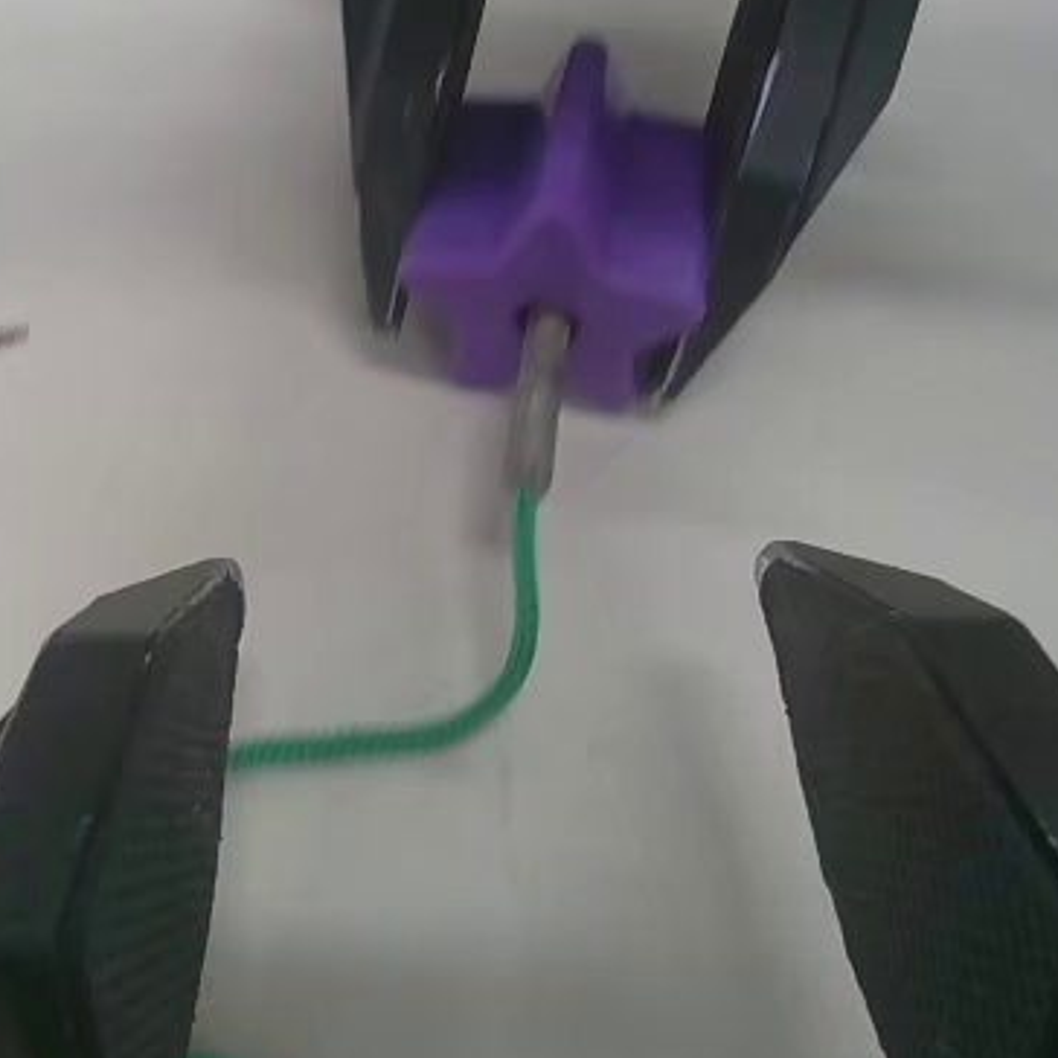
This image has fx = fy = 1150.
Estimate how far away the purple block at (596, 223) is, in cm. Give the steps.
Actual size: about 3.0 cm
Edges: (431, 197), (706, 241)
Size in the image = sqrt((706 - 431)^2 + (241 - 197)^2) = 278 px
Distance from the camera = focal length * actual size / size in the image = 1150 * 3.0 / 278 = 12.4 cm
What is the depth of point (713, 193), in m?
0.12
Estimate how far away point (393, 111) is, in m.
0.12
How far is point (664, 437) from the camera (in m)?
0.14
